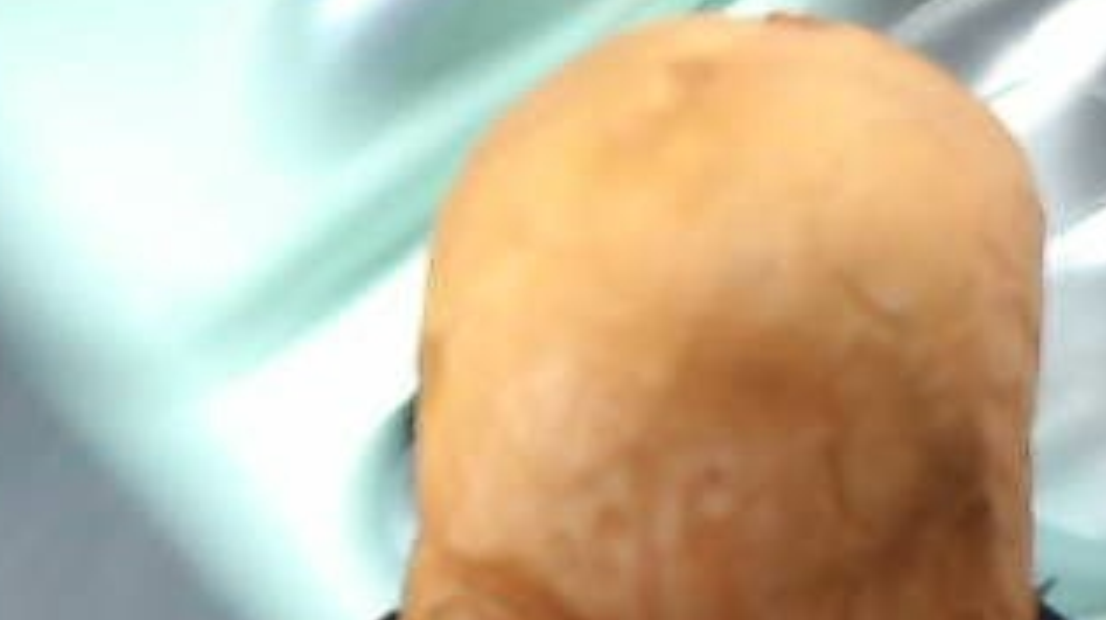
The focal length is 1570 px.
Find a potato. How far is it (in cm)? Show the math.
Pixel: (719, 569)
Edges: (411, 569), (1031, 576)
Size in pixels = √((1031 − 411)² + (576 − 569)²) = 620 px
Physical size ≈ 4.4 cm
Distance = focal length × physical size ÷ size in pixels = 1570 × 4.4 ÷ 620 = 11.1 cm
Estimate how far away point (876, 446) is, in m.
0.108
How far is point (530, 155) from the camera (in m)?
0.115
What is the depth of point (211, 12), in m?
0.284
